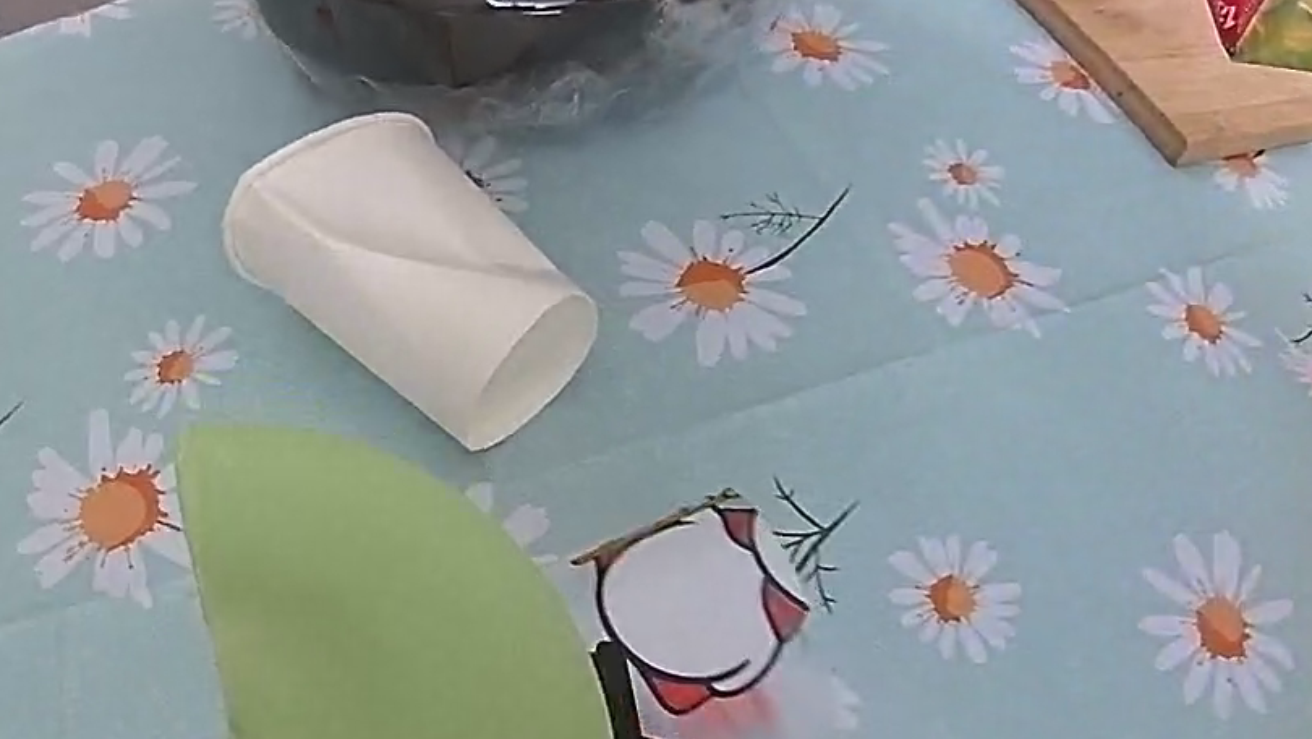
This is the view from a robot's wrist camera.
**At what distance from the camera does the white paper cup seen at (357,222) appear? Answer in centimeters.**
Approximately 26 cm

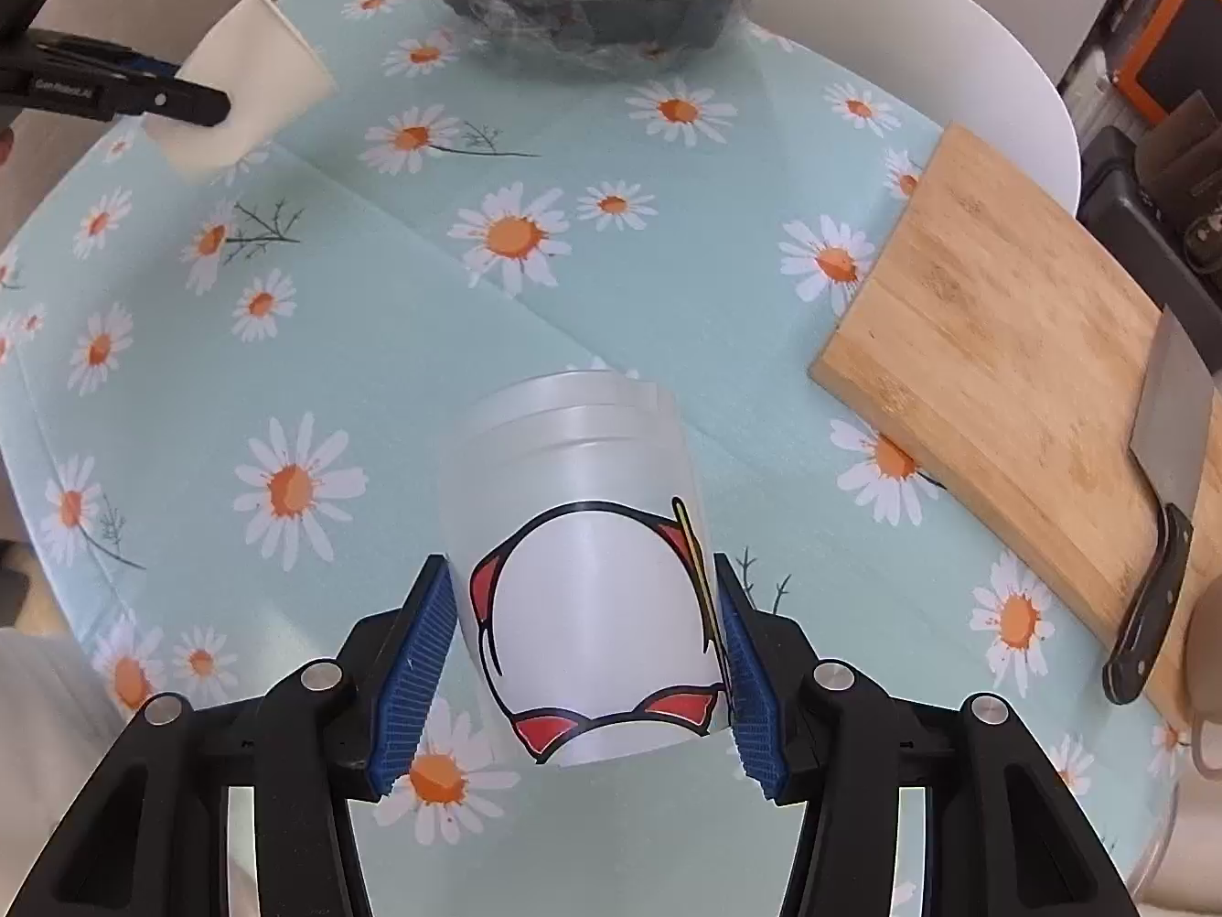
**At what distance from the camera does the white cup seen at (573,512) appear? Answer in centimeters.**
Approximately 9 cm

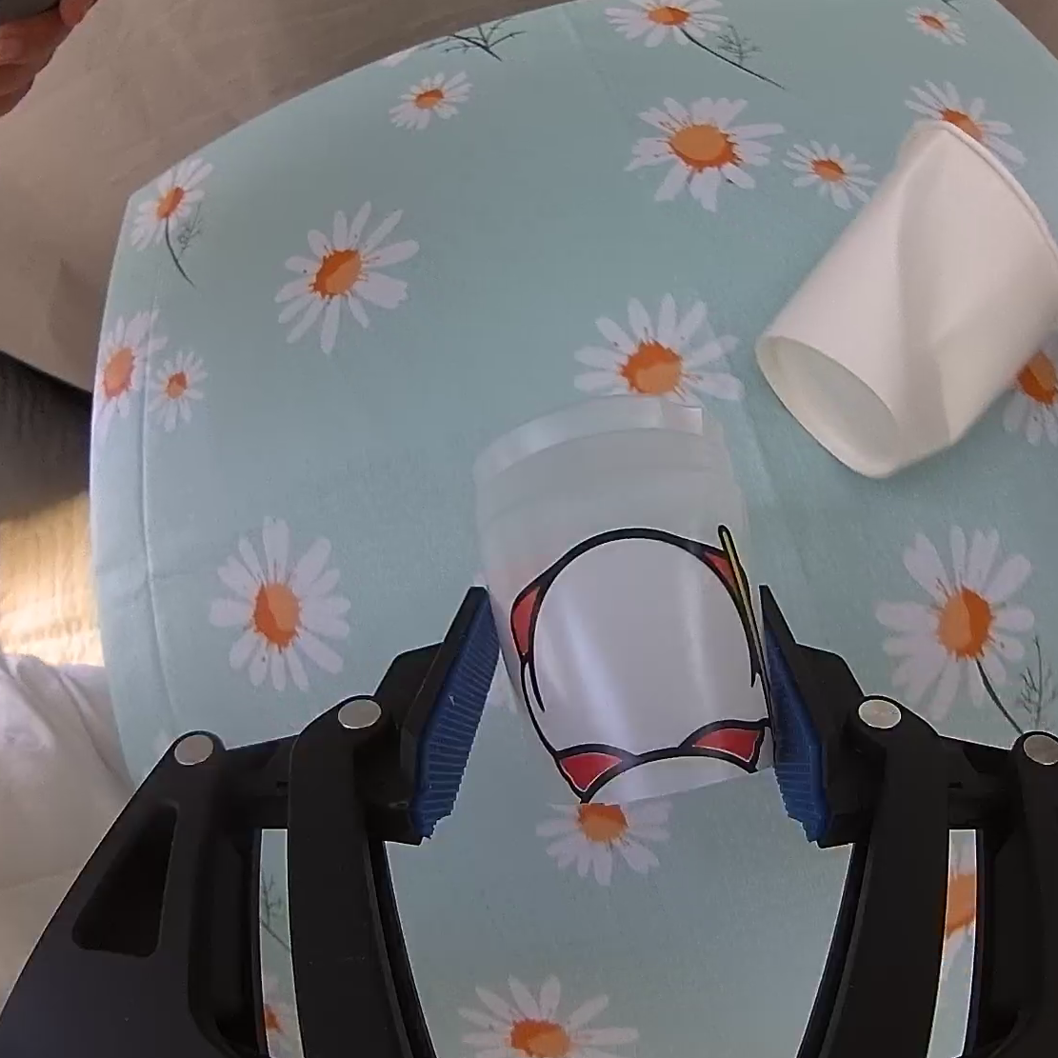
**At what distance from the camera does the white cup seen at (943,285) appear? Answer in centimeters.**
Approximately 14 cm

